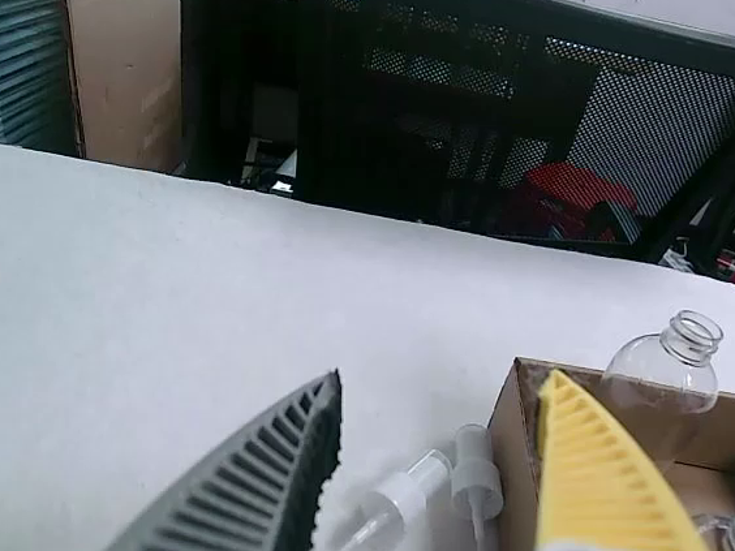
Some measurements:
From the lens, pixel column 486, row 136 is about 71.2 cm away.
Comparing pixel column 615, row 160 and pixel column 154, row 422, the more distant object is pixel column 615, row 160.
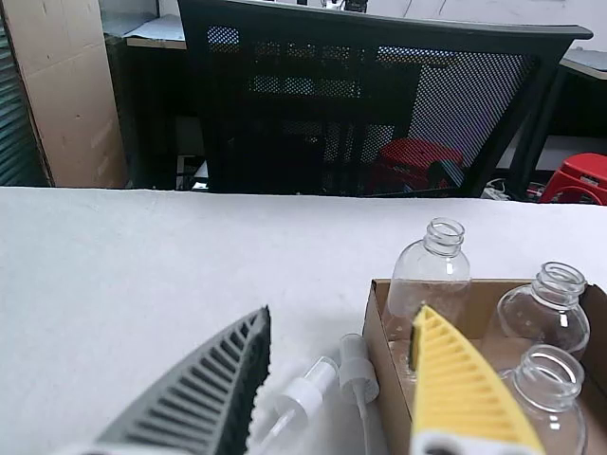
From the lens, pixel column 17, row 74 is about 116.7 cm away.
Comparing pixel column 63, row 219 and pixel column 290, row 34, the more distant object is pixel column 290, row 34.
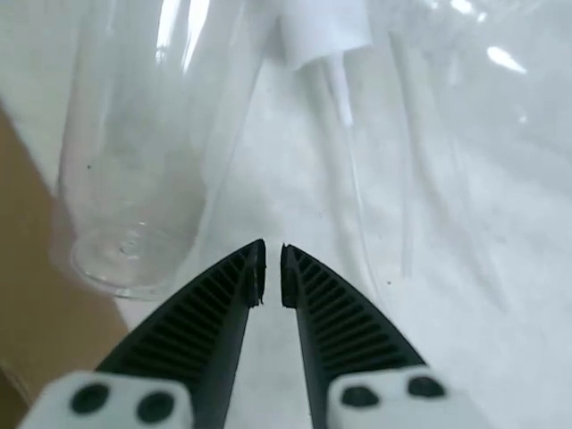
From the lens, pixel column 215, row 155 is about 13.6 cm away.
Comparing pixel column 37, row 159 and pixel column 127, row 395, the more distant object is pixel column 37, row 159.
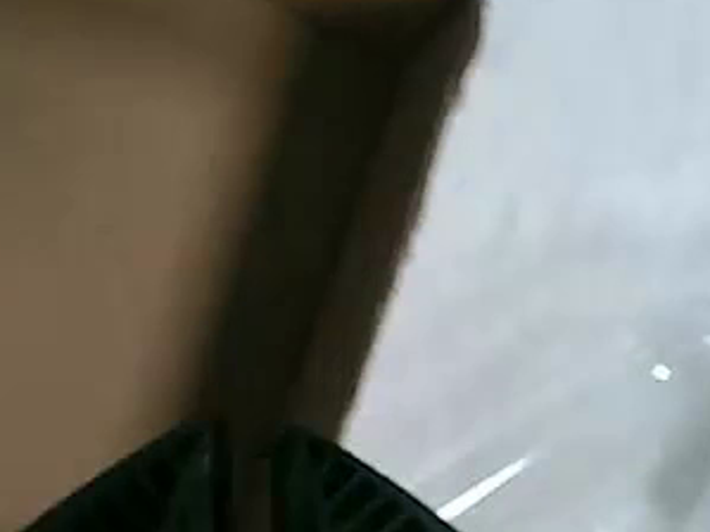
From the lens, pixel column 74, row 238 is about 23.6 cm away.
